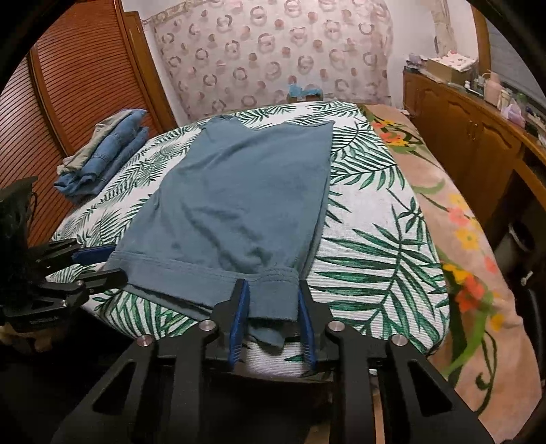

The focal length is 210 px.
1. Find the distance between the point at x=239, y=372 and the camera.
12.3 cm
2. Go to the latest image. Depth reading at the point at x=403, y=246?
15.2 cm
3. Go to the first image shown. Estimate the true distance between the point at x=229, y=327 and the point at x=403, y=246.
14.7 cm
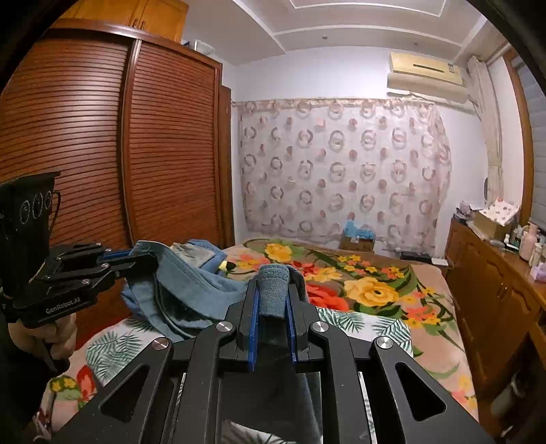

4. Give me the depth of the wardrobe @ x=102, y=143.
62.2 cm
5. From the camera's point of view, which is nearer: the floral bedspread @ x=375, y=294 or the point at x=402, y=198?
The floral bedspread @ x=375, y=294
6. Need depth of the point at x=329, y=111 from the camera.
189.2 cm
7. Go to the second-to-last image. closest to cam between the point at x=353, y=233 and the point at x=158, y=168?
The point at x=353, y=233
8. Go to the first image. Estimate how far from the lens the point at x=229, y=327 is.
8.1 cm
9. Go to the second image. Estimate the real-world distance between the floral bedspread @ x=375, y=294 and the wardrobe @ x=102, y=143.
145.0 cm
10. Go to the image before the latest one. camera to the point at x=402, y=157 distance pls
68.8 cm
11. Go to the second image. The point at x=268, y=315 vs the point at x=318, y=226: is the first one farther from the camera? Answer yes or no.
No
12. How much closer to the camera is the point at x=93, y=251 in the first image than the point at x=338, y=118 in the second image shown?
173.9 cm
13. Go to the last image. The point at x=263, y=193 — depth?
244.5 cm
